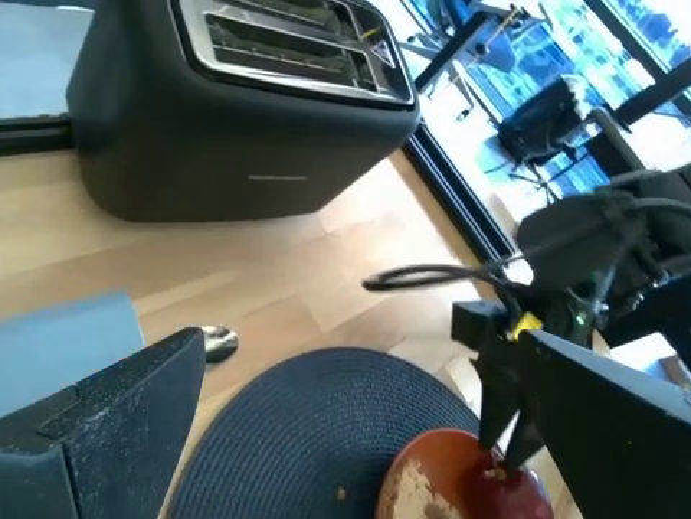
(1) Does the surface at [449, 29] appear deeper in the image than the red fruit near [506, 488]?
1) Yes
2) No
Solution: 1
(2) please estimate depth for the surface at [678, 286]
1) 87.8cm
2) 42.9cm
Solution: 1
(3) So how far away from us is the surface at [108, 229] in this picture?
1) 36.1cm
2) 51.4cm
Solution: 1
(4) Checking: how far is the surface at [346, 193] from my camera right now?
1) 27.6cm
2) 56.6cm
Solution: 2
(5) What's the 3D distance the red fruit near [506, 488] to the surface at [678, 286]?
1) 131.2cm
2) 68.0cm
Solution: 2
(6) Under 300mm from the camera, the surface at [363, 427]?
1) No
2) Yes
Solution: 1
